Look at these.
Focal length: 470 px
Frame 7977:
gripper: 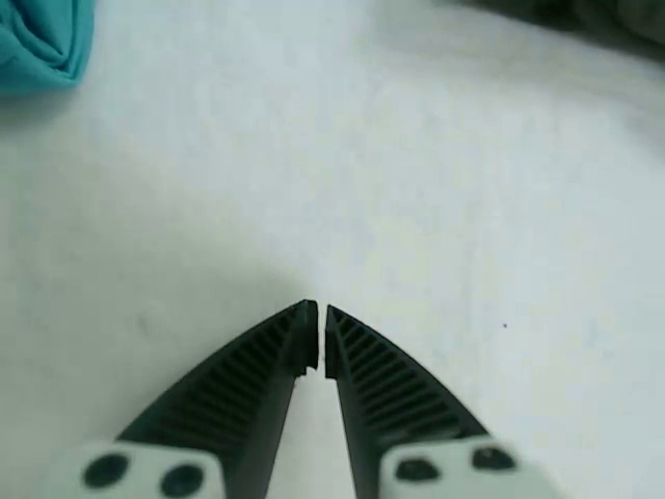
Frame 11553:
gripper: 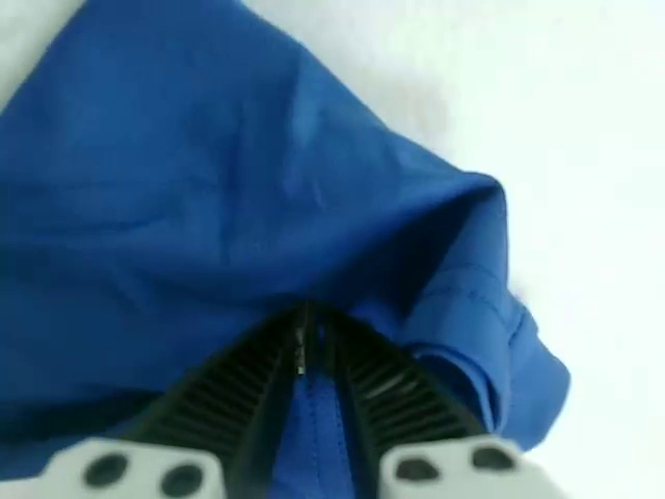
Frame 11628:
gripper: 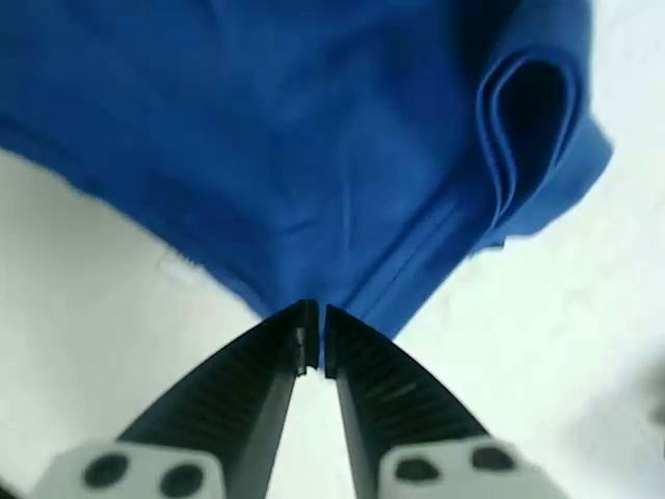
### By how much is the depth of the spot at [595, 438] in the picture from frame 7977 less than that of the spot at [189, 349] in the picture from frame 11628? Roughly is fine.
2 in

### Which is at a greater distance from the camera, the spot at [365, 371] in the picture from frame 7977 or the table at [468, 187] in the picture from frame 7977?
the table at [468, 187] in the picture from frame 7977

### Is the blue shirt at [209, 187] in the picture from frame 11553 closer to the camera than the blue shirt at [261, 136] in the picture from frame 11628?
yes

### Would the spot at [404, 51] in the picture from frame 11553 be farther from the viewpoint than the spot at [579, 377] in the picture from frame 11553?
no

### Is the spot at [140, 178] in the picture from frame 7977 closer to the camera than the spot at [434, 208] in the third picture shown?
yes

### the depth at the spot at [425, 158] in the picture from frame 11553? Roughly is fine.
5 in

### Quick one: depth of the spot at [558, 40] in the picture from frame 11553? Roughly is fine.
5 in

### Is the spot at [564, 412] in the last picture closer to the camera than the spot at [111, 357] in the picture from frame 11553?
no

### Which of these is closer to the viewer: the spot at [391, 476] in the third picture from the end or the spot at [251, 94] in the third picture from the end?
the spot at [391, 476] in the third picture from the end

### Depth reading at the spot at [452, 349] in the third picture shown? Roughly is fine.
8 in

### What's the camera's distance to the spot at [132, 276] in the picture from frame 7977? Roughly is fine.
5 in

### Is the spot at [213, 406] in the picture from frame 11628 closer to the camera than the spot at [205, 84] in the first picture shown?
yes

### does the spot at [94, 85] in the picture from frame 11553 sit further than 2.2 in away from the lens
yes

